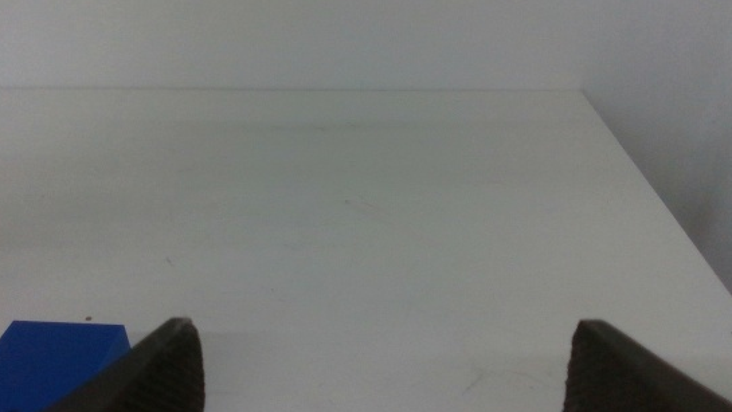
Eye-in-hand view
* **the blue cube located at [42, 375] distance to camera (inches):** 9.3
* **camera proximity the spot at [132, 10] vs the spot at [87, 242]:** spot at [87, 242]
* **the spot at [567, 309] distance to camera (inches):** 13.7
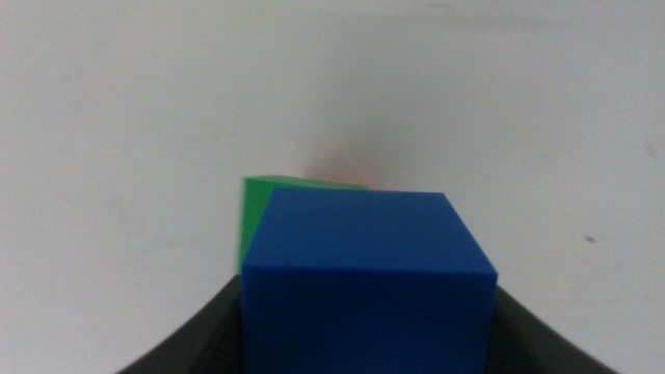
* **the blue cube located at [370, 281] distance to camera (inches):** 3.7
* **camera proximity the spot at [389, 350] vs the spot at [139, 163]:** spot at [389, 350]
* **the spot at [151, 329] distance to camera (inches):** 12.0
